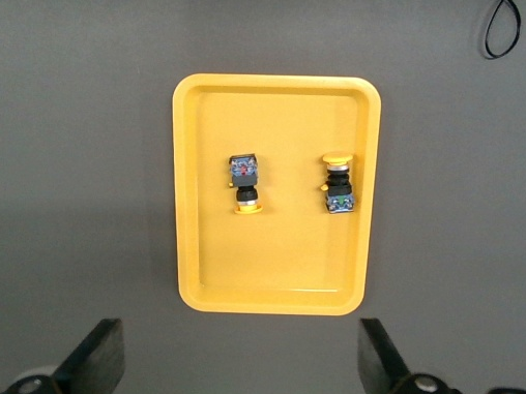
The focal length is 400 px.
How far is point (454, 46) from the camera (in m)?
0.510
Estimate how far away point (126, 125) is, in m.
0.549
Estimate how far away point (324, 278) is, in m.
0.594
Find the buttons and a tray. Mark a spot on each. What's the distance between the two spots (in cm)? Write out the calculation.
Buttons: at (244, 185), depth: about 52.9 cm
Tray: at (278, 273), depth: about 59.4 cm
Gap across the image: about 13.7 cm
Depth gap = 59.4 - 52.9 = 6.5 cm
Straight-line distance = sqrt(gap across the image^2 + depth gap^2) = sqrt(13.7^2 + 6.5^2) = 15.2 cm
